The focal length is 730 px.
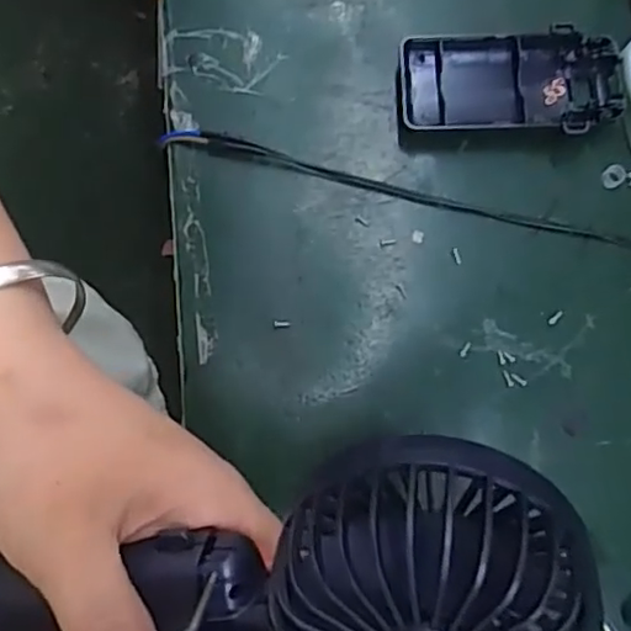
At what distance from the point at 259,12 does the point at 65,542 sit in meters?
0.243

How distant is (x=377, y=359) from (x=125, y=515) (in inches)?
5.01

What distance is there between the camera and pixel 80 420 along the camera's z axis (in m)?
0.217

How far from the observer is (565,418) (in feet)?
0.992

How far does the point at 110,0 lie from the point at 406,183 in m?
0.976

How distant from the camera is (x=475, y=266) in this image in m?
0.312

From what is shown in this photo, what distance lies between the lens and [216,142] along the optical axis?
317mm

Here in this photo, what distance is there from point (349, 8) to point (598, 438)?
21.9 centimetres

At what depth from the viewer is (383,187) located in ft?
1.042

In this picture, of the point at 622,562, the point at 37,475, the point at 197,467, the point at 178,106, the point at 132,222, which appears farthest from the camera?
the point at 132,222

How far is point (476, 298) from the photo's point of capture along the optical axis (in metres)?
0.309

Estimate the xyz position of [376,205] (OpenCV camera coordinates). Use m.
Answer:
(0.027, -0.049, 0.317)

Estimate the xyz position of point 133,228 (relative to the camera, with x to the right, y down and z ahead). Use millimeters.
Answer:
(-261, -127, 1034)

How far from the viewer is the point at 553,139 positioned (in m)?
0.324

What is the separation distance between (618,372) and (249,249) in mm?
161

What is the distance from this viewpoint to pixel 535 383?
0.998 feet

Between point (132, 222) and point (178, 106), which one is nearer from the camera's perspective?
point (178, 106)

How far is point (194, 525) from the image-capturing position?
0.221m

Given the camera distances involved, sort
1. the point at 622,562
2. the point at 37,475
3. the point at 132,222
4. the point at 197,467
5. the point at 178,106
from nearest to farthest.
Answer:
the point at 37,475, the point at 197,467, the point at 622,562, the point at 178,106, the point at 132,222

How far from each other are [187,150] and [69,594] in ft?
0.627

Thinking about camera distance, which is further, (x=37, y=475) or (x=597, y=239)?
(x=597, y=239)

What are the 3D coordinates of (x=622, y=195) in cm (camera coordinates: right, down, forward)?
(13.4, -5.3, 31.7)

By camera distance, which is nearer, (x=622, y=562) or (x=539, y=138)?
(x=622, y=562)
